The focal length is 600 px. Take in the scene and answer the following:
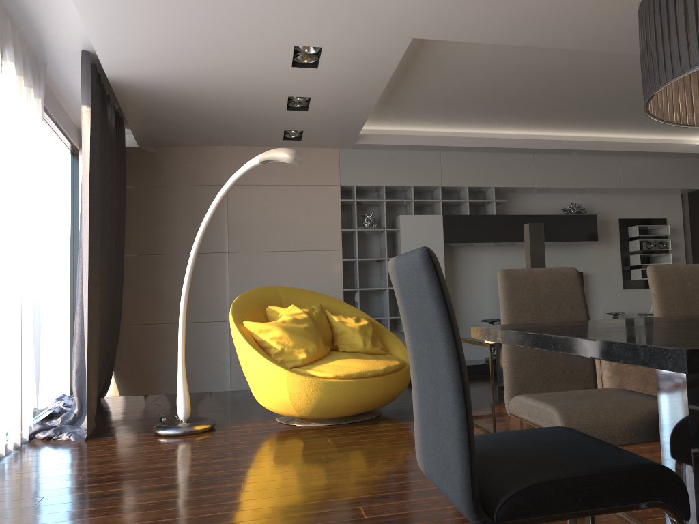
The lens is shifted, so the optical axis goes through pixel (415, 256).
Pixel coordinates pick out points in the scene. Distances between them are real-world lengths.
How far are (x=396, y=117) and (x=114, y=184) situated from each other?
2700mm

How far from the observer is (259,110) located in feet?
16.7

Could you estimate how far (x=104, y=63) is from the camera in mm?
4005

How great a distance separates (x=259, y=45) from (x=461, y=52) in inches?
60.1

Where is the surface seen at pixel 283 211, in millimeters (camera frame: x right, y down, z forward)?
(-1378, -469, 6274)

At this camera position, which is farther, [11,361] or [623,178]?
[623,178]

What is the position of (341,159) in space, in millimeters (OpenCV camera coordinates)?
(-795, -1043, 6470)

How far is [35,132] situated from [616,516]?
443 centimetres

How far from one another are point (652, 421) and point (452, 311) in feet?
3.64

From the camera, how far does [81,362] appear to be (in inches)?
171

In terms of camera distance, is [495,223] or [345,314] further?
[495,223]

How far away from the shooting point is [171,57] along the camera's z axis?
3960 mm

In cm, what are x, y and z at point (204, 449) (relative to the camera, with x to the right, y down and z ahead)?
(-126, 116, 359)

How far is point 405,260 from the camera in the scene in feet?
4.41

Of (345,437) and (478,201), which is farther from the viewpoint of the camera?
(478,201)

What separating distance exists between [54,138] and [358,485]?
14.1 feet

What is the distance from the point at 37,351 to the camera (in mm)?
4227

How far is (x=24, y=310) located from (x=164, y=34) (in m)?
2.04

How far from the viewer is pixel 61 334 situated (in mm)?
5407

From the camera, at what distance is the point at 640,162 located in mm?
7375

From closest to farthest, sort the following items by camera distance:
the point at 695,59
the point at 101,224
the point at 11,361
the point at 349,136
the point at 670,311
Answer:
the point at 695,59 < the point at 670,311 < the point at 11,361 < the point at 101,224 < the point at 349,136

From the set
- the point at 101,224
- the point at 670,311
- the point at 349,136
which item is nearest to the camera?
the point at 670,311

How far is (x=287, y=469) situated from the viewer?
10.2 feet
